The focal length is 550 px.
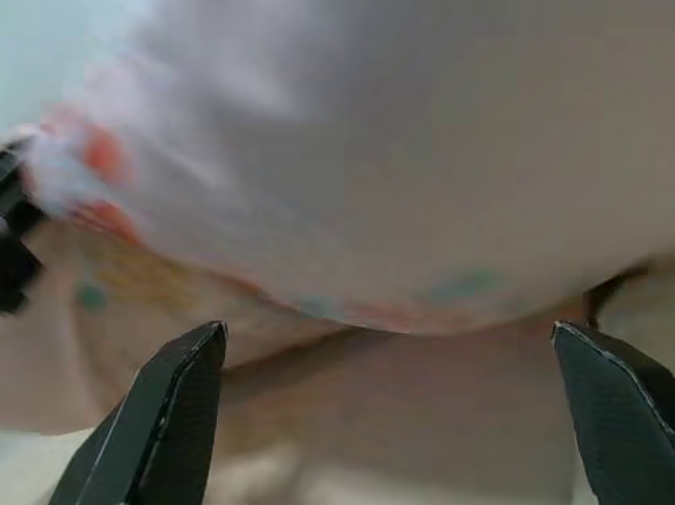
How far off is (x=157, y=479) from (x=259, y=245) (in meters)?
0.12

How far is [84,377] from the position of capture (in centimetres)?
28.5

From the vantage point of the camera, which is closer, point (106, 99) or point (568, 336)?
point (568, 336)

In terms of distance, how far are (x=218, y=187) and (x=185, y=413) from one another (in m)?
0.10

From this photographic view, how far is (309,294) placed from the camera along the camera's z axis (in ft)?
0.70

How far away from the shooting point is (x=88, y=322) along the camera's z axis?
27.0cm

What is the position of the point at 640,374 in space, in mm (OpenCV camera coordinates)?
(46, 19, 82)

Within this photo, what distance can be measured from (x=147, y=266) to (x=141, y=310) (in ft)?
0.09

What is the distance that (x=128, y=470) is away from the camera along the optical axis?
67 mm

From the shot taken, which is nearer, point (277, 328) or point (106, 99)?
point (106, 99)

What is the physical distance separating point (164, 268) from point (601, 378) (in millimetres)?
203

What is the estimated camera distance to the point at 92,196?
19.8 centimetres

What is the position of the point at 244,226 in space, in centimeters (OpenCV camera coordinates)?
(-3.1, -0.8, 18.3)

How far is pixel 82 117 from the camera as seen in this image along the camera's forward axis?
190 mm

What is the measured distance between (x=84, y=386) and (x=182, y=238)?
139mm

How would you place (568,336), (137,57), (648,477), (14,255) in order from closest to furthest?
(648,477) → (568,336) → (137,57) → (14,255)

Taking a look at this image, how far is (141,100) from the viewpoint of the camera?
0.16m

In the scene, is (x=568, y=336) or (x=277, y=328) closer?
(x=568, y=336)

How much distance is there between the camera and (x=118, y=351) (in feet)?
0.92

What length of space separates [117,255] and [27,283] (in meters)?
0.04

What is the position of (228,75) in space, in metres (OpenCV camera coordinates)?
(-0.027, -0.044, 0.136)

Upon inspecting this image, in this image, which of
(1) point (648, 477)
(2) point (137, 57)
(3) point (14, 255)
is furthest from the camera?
(3) point (14, 255)

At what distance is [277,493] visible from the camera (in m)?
0.27
